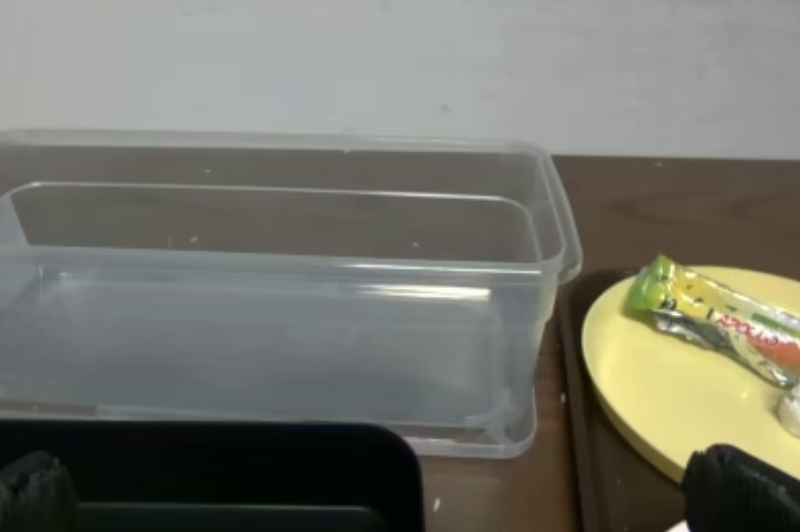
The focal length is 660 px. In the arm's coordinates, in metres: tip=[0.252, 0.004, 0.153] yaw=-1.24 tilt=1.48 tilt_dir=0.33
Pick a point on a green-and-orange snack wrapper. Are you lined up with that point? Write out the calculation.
Green-and-orange snack wrapper: pixel (786, 348)
Where the gripper would land, going straight down: below the image
Gap right in the image ~ 0.229 m
Gap up in the image ~ 0.214 m
Image right, in the arm's axes = (cos(yaw), sin(yaw)) = (cos(-1.24), sin(-1.24)) = (0.325, -0.946)
Image up, in the arm's axes = (-sin(yaw), cos(yaw)) = (0.946, 0.325)
Move = gap right * image right + gap up * image up = 0.229 * (0.325, -0.946) + 0.214 * (0.946, 0.325) = (0.277, -0.147) m
Target = tip + move = (0.252, 0.004) + (0.277, -0.147) = (0.529, -0.143) m
Length of the move = sqrt(0.277**2 + (-0.147)**2) = 0.314 m
Lined up (within 0.02 m)? 0.314 >= 0.02, so no
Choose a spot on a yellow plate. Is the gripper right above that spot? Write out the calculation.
Yellow plate: pixel (687, 401)
Where the gripper would land, going straight down: below the image
Gap right in the image ~ 0.163 m
Gap up in the image ~ 0.181 m
Image right, in the arm's axes = (cos(yaw), sin(yaw)) = (cos(-1.24), sin(-1.24)) = (0.325, -0.946)
Image up, in the arm's axes = (-sin(yaw), cos(yaw)) = (0.946, 0.325)
Move = gap right * image right + gap up * image up = 0.163 * (0.325, -0.946) + 0.181 * (0.946, 0.325) = (0.224, -0.095) m
Target = tip + move = (0.252, 0.004) + (0.224, -0.095) = (0.476, -0.091) m
Length of the move = sqrt(0.224**2 + (-0.095)**2) = 0.243 m
Lined up (within 0.02 m)? 0.243 >= 0.02, so no
